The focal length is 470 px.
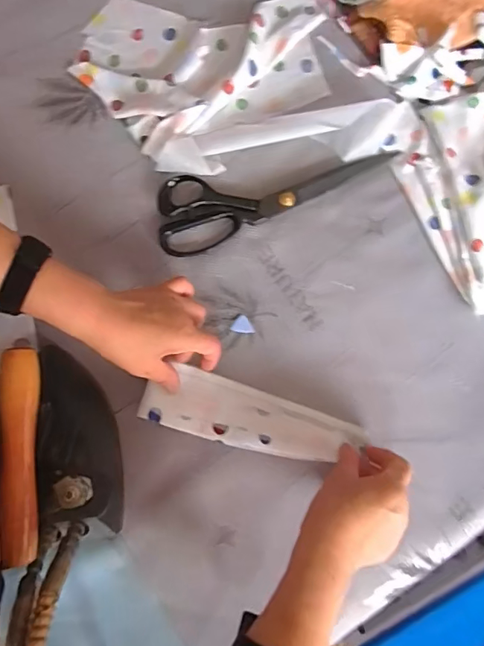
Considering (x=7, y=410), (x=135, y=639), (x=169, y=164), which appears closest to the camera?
(x=7, y=410)

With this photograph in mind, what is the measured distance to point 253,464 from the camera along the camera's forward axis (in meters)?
0.503

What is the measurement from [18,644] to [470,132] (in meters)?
0.696

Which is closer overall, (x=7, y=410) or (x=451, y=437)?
(x=7, y=410)

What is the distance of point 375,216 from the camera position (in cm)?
55.1

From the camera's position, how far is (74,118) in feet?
1.856

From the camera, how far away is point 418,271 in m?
0.538

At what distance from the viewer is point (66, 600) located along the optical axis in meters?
0.474

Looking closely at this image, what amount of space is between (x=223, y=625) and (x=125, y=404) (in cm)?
23.6

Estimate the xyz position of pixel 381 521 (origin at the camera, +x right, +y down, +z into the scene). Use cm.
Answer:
(11.8, 16.6, 41.3)

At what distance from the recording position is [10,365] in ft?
1.325

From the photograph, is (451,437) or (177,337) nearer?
(177,337)

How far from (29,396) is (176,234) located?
0.235m

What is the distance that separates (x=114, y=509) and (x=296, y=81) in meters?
0.539

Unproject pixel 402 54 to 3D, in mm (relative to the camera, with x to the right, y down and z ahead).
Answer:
(203, -343, 580)

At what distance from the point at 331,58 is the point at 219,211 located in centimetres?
25.5

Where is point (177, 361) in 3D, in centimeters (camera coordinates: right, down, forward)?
(-7.0, 3.9, 50.3)

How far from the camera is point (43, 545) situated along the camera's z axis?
446 mm

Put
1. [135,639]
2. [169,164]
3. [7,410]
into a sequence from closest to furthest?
[7,410], [135,639], [169,164]

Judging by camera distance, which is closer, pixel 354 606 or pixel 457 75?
pixel 354 606

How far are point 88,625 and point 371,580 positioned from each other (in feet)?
0.929

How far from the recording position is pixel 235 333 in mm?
522

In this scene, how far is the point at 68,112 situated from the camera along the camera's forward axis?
1.857 feet
